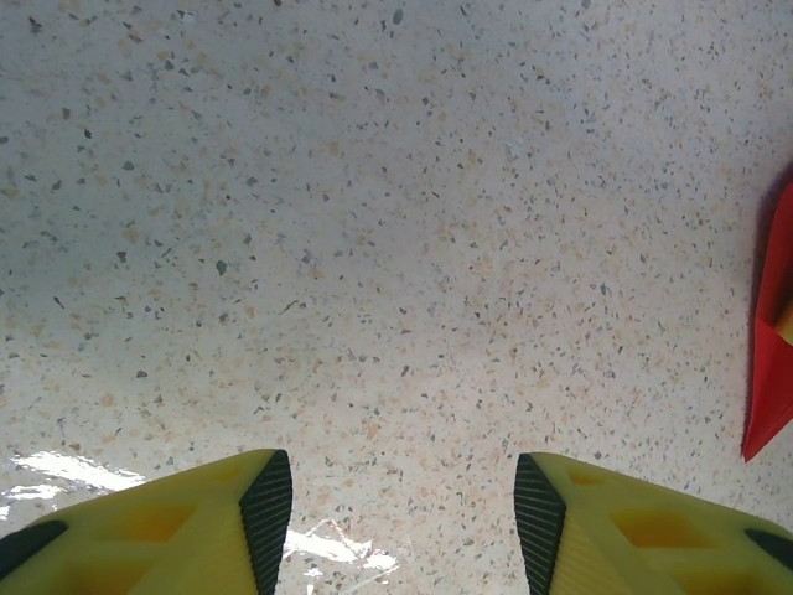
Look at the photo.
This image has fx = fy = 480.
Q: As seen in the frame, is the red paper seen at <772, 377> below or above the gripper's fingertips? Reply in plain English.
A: In the frame, the red paper seen at <772, 377> is above the gripper's fingertips.
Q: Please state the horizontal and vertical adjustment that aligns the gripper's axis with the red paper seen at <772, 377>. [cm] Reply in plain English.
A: Go 19.3 centimetres right and 7.8 centimetres down.
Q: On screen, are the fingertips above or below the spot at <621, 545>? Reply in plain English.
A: In the camera image, the fingertips are above the spot at <621, 545>.
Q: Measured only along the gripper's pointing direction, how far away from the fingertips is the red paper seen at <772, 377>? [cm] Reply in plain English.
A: That'd be 13.9 centimetres.
